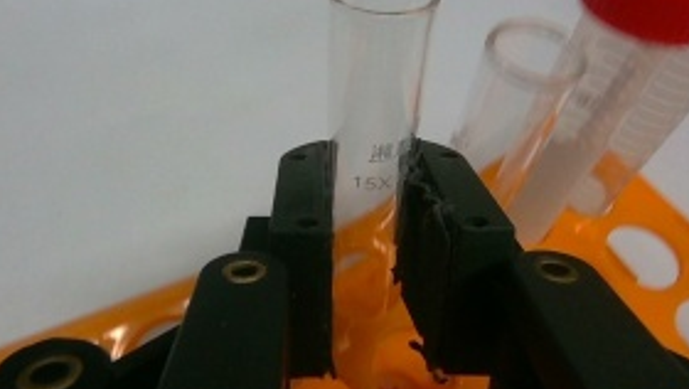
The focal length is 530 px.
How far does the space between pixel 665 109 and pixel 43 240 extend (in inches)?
7.10

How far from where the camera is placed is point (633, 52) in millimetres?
85

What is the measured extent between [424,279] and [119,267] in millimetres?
120

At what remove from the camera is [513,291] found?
0.07 metres

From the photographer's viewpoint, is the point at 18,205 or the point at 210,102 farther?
the point at 210,102

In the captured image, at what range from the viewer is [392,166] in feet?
0.28

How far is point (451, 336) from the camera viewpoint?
82 mm

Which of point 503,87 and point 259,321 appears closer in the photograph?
point 259,321

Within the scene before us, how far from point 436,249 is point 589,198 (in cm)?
7.3

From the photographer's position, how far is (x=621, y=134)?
0.398 feet

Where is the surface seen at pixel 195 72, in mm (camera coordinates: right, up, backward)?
(-64, 52, -224)

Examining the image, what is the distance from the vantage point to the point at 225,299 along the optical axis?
6.6 cm

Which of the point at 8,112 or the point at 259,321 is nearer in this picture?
the point at 259,321

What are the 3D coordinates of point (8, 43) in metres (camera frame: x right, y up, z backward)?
(-0.148, 0.067, -0.223)

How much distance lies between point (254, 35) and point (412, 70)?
181 millimetres

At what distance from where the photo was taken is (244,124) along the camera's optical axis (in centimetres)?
21.1

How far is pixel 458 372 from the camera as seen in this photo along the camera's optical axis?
8.5cm

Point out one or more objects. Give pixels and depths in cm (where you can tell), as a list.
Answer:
- orange rack (658, 254): 15.0 cm
- clear uncapped test tube (382, 60)
